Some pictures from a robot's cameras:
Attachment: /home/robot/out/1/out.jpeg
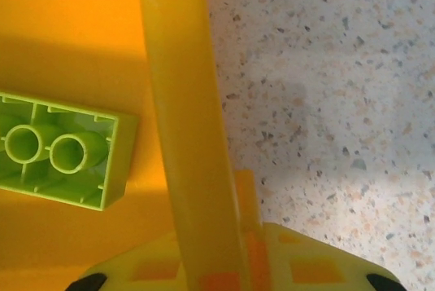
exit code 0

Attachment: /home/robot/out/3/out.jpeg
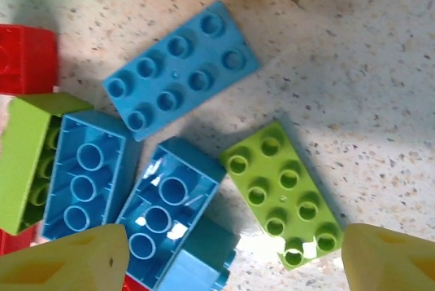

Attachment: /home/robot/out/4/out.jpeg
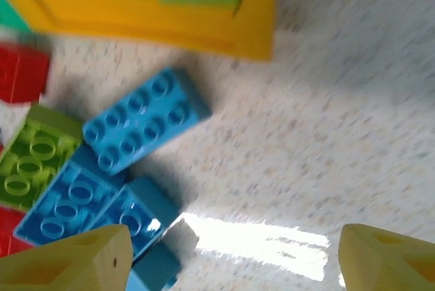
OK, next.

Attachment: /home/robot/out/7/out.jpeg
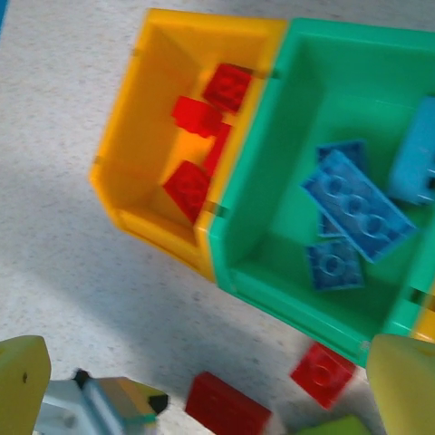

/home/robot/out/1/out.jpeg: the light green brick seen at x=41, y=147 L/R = Left.
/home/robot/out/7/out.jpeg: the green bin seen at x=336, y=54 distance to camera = 210 millimetres.
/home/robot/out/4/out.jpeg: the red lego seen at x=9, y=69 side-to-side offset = 128 millimetres to the left.
